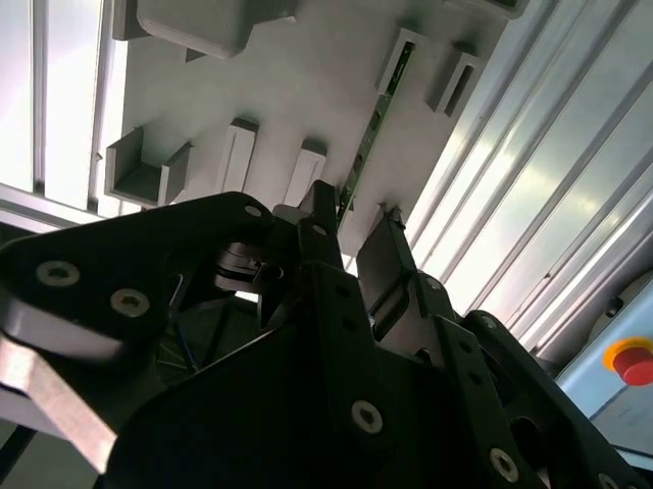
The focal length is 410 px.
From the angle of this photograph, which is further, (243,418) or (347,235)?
(347,235)

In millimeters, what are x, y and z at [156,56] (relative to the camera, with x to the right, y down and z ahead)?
(-102, -113, 244)

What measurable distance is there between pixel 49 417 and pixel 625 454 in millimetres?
501

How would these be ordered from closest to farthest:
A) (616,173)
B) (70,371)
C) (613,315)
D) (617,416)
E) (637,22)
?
(70,371) < (637,22) < (616,173) < (613,315) < (617,416)

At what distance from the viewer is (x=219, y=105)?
0.845 feet

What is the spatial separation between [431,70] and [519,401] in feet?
0.67

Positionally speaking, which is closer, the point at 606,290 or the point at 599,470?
the point at 599,470

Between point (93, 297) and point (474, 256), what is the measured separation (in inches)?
11.81

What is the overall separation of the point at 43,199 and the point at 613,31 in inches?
15.84

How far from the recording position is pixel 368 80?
0.25m

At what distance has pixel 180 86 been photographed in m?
0.25

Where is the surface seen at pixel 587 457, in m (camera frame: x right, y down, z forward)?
(0.053, 0.044, 0.081)

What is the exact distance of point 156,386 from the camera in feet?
0.22

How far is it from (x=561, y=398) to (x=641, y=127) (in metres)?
0.25

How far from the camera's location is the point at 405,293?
122 millimetres

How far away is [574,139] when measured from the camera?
0.27 m

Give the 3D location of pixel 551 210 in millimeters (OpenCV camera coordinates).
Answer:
(168, -24, 297)

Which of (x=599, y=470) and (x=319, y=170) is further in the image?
(x=319, y=170)

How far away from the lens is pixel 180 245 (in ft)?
0.28

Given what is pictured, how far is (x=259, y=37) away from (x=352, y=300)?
20.4 cm

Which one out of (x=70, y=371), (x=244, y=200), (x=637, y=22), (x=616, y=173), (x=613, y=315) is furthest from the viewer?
(x=613, y=315)

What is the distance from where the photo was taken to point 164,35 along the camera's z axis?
0.11 meters

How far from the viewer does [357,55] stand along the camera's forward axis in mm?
240
